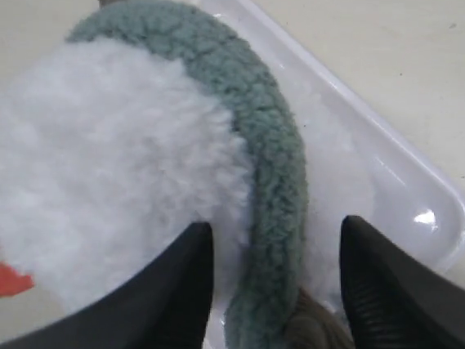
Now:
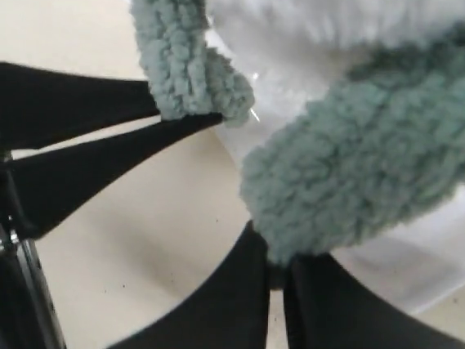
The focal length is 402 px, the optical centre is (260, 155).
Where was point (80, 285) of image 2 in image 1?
out of view
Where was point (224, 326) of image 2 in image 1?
on the gripper
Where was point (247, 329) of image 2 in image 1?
on the gripper
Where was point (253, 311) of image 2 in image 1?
on the gripper
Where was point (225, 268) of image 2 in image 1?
on the gripper
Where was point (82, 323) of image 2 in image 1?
out of view
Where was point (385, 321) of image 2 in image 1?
on the gripper
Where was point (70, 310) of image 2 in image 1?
out of view
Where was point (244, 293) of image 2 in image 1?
on the gripper
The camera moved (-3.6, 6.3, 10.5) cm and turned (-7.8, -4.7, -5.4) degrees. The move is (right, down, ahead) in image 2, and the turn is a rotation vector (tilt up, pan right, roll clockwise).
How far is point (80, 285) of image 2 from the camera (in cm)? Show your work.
Same point in image 1: out of view, so can't triangulate
Estimated depth: about 25.7 cm
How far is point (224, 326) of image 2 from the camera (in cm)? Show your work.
Same point in image 1: it moves with the camera, so can't triangulate
Estimated depth: about 6.2 cm
